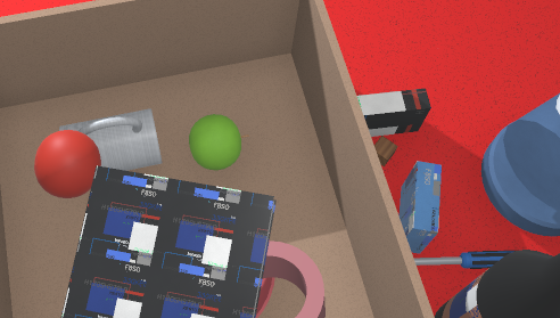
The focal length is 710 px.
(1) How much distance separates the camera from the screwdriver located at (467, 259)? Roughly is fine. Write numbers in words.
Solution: eighty-one centimetres
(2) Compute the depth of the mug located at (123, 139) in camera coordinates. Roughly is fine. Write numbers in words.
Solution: seventy-eight centimetres
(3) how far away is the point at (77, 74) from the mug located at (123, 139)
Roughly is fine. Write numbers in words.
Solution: twelve centimetres
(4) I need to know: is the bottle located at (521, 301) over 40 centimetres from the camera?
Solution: yes
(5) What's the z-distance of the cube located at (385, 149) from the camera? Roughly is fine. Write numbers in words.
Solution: eighty-five centimetres
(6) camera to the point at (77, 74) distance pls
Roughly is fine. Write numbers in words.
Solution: eighty-three centimetres
